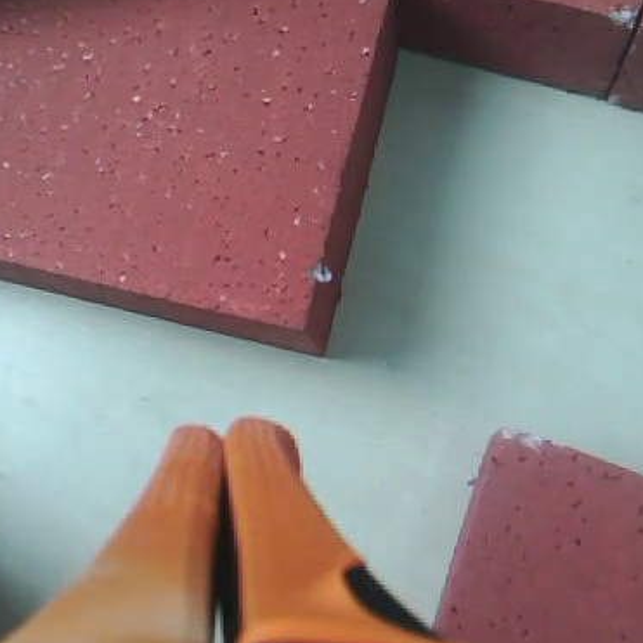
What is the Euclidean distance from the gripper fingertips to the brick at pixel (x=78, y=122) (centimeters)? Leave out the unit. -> 18.4
